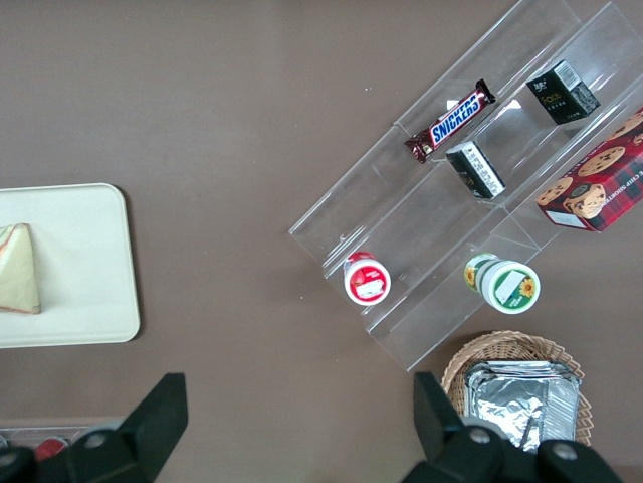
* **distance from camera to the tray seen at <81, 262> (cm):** 61.7
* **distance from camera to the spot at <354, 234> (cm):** 60.6
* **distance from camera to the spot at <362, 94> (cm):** 57.8
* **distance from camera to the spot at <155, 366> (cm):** 64.8
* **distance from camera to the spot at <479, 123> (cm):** 53.8
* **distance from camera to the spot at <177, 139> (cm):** 58.9
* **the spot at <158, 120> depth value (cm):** 58.6
